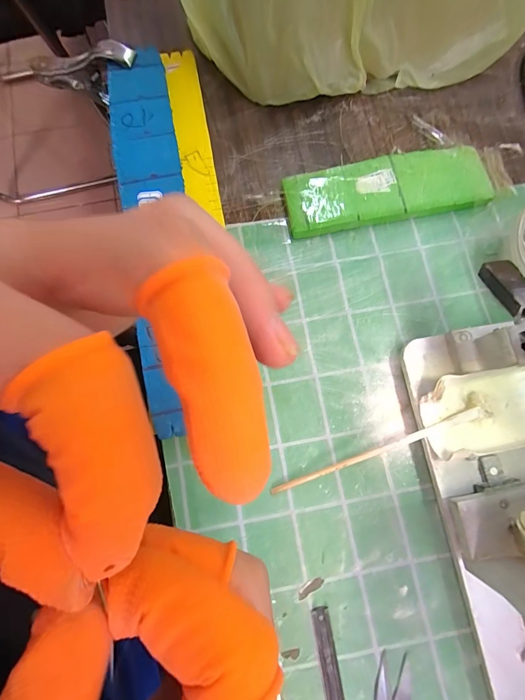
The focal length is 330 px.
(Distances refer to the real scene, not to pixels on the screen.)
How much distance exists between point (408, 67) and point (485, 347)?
281 millimetres

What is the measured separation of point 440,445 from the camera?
9.10 inches

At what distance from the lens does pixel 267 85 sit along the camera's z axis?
0.298 metres

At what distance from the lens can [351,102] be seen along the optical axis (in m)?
0.324

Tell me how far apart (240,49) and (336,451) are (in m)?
0.344

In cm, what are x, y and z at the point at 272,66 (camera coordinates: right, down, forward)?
(0.9, -24.2, 28.3)

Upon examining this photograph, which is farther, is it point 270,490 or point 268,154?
point 268,154

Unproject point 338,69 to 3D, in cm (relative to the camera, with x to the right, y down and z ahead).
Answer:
(6.8, -25.1, 29.7)

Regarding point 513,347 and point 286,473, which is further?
point 286,473

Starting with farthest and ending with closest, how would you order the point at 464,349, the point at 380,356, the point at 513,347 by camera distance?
the point at 380,356
the point at 464,349
the point at 513,347

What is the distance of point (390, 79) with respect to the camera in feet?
1.050

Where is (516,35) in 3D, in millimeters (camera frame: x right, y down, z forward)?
(233, -288, 304)

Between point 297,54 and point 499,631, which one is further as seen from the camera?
point 297,54

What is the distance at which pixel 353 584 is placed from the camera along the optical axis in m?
0.235

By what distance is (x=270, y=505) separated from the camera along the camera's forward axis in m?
0.246

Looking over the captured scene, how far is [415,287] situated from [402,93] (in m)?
0.203

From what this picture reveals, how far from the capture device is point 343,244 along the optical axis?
292 mm

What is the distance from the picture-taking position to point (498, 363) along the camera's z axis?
0.220 metres

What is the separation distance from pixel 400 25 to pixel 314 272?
222 millimetres

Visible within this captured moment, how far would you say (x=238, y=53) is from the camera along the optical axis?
287 millimetres

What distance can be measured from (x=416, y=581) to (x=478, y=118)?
41.8cm

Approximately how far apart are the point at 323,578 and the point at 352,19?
431 mm

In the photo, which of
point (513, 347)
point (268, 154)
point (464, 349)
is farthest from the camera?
point (268, 154)
